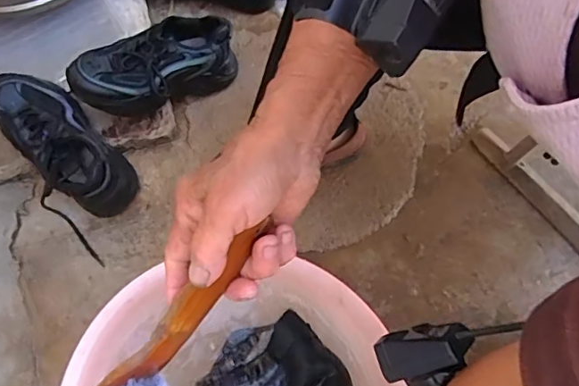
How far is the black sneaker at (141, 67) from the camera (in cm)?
77.3
